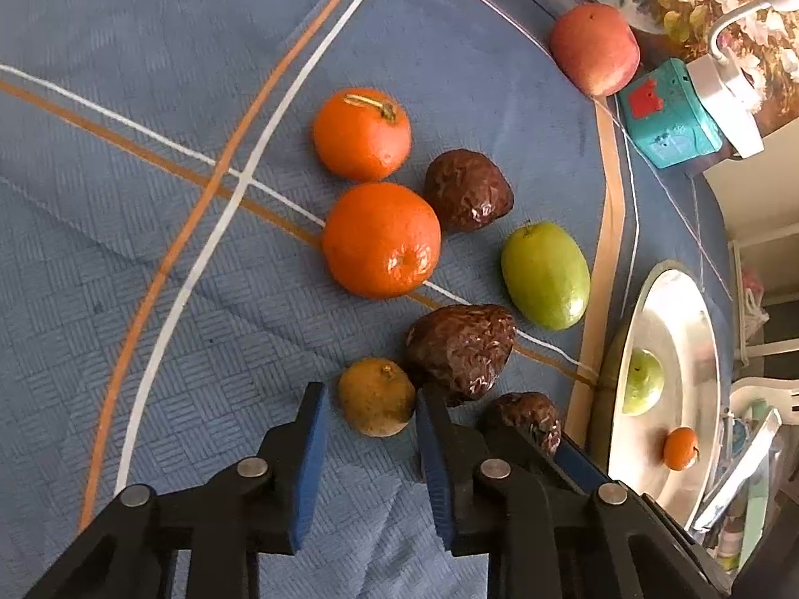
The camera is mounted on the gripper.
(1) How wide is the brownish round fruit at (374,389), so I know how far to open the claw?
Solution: 0.9 inches
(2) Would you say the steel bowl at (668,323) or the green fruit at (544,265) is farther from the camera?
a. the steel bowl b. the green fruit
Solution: a
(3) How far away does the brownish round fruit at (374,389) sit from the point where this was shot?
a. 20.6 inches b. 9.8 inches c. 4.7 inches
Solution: c
